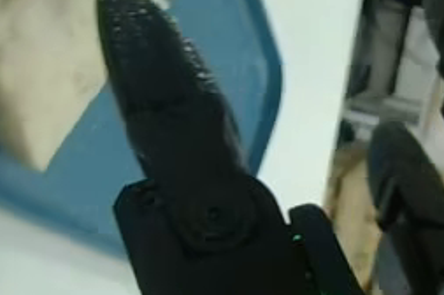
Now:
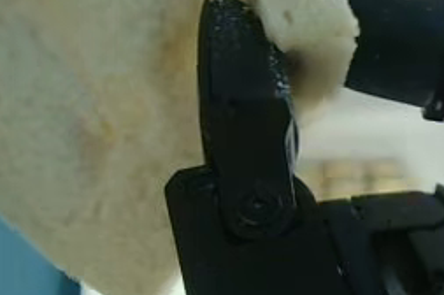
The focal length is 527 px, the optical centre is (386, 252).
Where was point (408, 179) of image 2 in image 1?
out of view
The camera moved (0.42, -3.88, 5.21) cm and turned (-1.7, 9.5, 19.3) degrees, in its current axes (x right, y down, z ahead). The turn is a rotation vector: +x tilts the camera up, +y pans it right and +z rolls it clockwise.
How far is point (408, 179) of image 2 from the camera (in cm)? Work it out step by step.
Same point in image 1: out of view, so can't triangulate
Depth ≈ 365.5 cm
